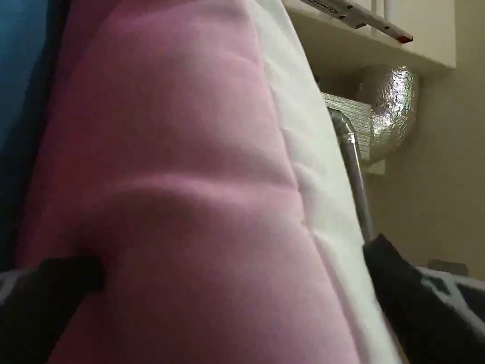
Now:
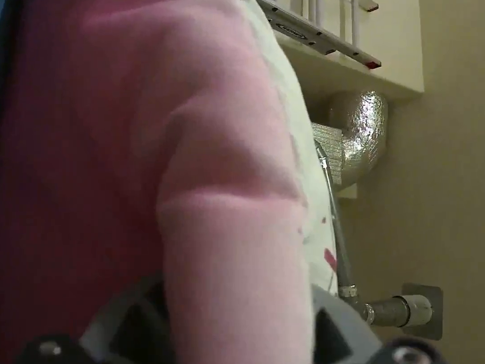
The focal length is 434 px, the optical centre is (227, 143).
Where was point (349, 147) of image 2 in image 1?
[378, 123]
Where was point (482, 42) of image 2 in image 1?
out of view
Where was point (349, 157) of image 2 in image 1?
[378, 132]
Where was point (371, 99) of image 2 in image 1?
[401, 74]
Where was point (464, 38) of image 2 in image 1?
out of view
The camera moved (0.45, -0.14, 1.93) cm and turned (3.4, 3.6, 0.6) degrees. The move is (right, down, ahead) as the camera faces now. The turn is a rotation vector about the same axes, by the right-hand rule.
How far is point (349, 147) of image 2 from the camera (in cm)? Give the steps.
In image 1: (378, 123)
Lens distortion: small
Corrected for the turn = (378, 123) rotated by (-3.4, -3.6, -0.6) degrees = (348, 148)
Shift in x = 348 - 349 = -1 px, too small to triangulate
Estimated depth ≈ 255.2 cm
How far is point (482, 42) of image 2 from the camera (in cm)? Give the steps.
In image 1: out of view, so can't triangulate
Estimated depth ≈ 230.0 cm
